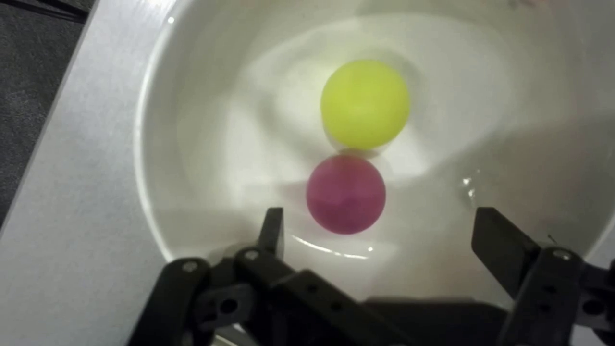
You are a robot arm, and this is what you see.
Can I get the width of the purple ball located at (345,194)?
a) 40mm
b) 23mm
a
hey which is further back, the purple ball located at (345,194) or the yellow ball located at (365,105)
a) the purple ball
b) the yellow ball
a
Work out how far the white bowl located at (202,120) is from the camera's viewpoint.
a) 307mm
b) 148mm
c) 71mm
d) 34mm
b
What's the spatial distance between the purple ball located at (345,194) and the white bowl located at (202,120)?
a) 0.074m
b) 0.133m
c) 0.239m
a
